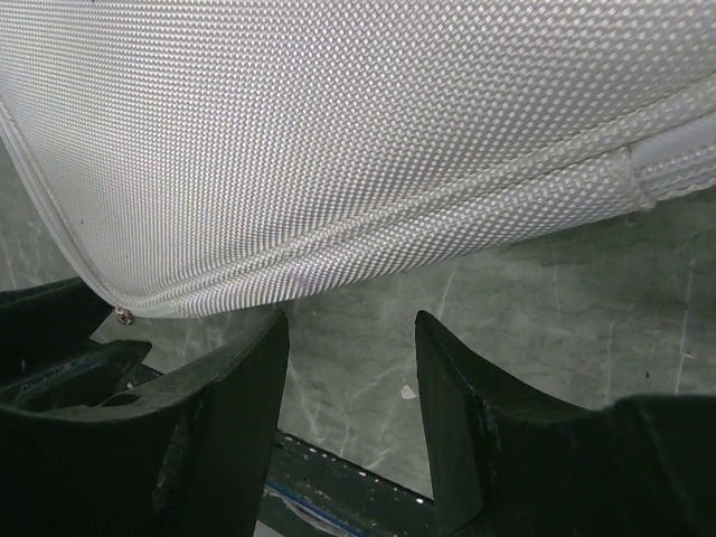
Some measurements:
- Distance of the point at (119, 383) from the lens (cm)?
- Its depth is about 19.0 centimeters.
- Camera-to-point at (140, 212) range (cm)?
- The depth is 14.6 centimeters.
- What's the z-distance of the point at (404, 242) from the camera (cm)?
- Depth: 10.3 centimeters.
